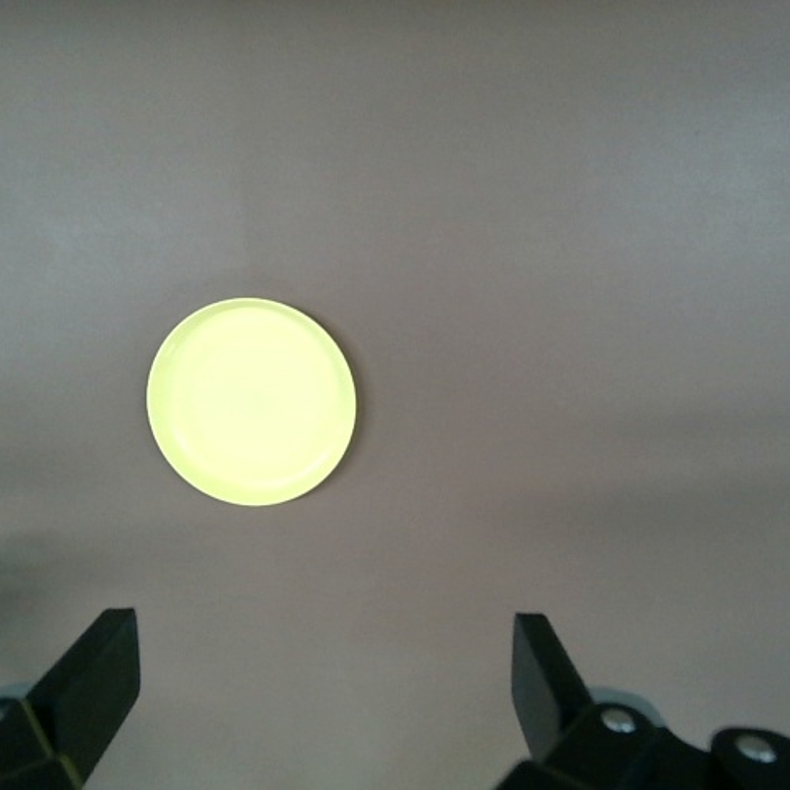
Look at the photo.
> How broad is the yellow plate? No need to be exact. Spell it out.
seven inches
